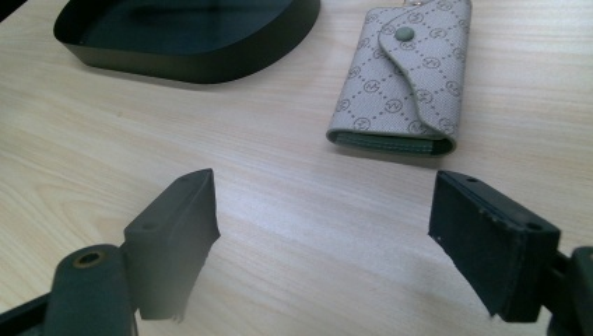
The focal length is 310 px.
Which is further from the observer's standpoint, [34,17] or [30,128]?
[34,17]

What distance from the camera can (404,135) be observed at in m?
0.148

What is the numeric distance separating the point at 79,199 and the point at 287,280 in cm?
16.6

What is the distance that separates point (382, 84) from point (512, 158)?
0.073 meters

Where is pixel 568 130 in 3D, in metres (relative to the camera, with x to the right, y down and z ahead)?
(0.131, -0.018, 0.145)

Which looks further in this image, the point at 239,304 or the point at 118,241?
the point at 118,241

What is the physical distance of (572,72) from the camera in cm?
16.1

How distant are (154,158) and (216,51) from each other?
87 millimetres

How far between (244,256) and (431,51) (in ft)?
0.480

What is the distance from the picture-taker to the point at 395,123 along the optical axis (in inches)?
5.93

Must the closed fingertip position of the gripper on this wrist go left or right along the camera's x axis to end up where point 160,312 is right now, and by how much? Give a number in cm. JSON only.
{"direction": "left", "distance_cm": 4.0}

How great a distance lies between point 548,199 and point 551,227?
0.291ft

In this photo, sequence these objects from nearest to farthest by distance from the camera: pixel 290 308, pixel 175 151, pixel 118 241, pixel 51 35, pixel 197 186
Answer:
pixel 197 186, pixel 290 308, pixel 118 241, pixel 175 151, pixel 51 35

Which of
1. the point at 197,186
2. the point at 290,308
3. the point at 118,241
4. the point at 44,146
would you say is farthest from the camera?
the point at 44,146

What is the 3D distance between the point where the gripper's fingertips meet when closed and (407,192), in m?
0.061

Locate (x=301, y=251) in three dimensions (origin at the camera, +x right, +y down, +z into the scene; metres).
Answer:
(0.003, 0.041, 0.151)

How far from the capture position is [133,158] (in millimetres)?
219

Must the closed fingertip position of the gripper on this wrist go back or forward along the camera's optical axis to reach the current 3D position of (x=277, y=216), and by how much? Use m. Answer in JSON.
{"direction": "forward", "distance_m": 0.052}

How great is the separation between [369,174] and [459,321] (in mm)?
76

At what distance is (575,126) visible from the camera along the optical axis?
145 mm

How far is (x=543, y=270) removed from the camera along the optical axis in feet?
0.213

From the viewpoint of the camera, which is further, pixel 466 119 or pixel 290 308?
pixel 466 119

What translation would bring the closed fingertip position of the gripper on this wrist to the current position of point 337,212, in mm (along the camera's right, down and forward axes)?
(13, 16, 44)

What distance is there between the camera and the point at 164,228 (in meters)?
0.065

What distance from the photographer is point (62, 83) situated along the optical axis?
30.7 cm

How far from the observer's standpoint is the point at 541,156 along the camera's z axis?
143mm

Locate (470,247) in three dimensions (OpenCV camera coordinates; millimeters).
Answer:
(46, 21, 79)
